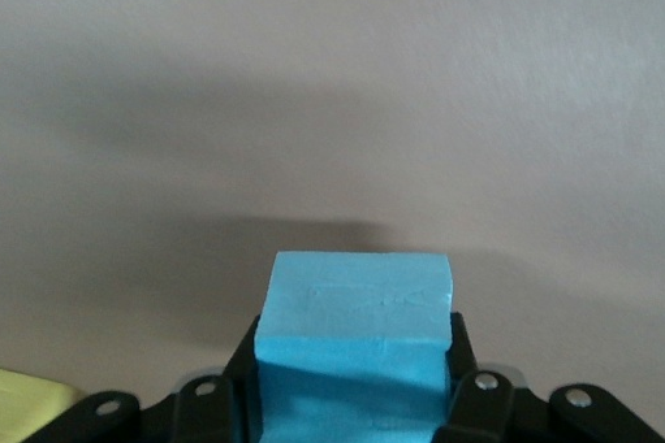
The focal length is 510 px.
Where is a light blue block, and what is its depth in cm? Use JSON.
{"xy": [353, 334], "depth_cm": 12.8}
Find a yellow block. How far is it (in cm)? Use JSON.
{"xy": [14, 403], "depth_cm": 24.2}
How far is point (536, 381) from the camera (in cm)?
25.2
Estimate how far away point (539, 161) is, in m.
0.236
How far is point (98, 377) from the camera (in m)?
0.244
